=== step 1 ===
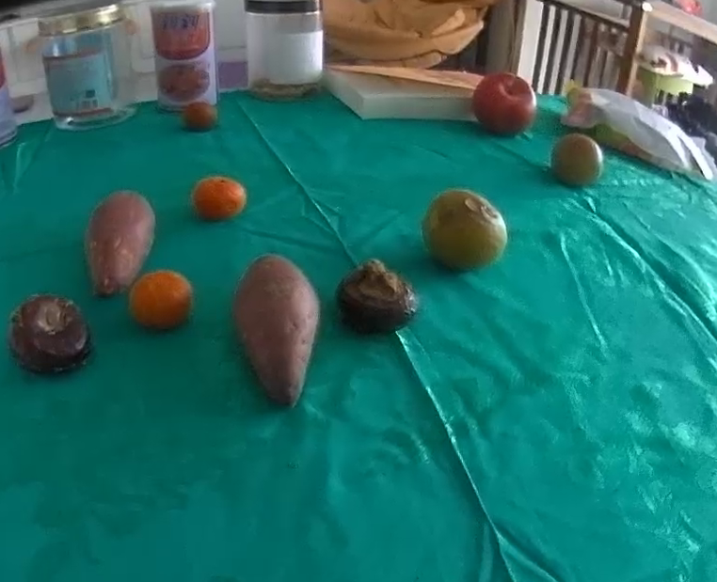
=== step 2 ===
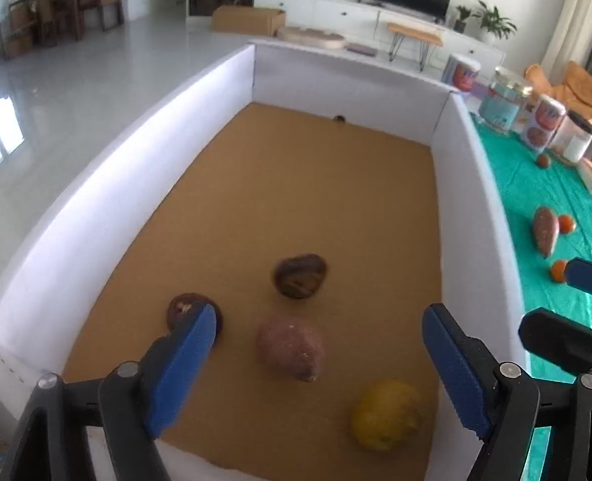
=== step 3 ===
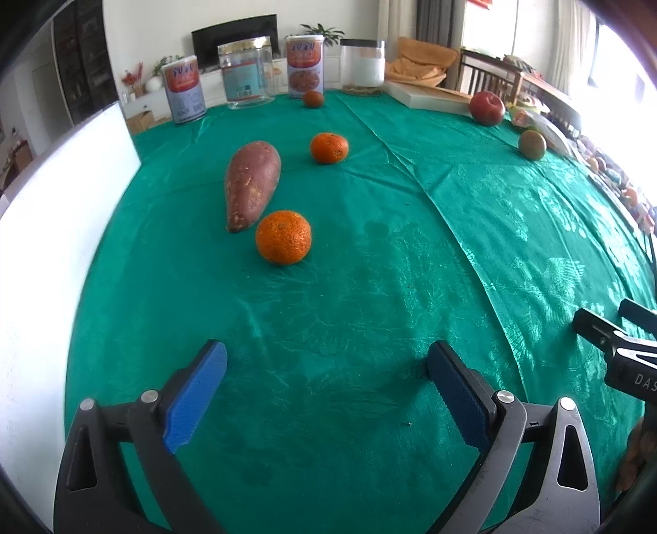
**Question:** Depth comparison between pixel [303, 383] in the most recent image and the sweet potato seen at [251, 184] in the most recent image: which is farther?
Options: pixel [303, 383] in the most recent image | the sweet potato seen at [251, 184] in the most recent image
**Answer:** the sweet potato seen at [251, 184] in the most recent image

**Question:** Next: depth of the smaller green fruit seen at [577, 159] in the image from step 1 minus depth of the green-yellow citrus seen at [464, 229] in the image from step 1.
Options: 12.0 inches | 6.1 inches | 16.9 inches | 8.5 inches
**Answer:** 6.1 inches

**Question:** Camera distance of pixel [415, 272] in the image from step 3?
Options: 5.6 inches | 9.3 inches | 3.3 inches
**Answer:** 5.6 inches

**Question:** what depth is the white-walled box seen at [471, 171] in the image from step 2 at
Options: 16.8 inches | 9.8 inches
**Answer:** 9.8 inches

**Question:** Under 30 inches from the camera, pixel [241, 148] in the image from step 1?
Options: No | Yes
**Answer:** Yes

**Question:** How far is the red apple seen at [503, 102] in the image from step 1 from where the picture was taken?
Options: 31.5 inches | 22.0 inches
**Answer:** 22.0 inches

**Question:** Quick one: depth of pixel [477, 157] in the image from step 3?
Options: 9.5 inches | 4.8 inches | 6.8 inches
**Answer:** 9.5 inches

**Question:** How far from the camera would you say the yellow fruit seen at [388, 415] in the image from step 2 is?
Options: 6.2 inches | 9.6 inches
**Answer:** 6.2 inches

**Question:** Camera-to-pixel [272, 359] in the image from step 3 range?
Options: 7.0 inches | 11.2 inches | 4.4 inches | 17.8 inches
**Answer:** 4.4 inches

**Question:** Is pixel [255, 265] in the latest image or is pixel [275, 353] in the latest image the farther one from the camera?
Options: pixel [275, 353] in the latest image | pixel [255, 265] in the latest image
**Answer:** pixel [255, 265] in the latest image

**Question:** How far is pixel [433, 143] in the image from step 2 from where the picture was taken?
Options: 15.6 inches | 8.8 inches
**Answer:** 15.6 inches

